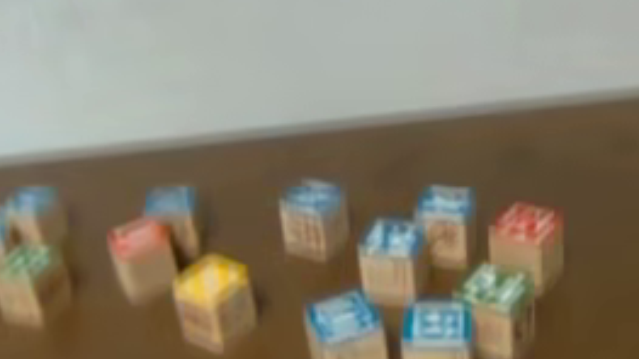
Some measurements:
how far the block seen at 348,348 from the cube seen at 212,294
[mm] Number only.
82
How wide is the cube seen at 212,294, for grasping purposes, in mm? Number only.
39
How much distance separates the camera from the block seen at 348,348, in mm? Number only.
355
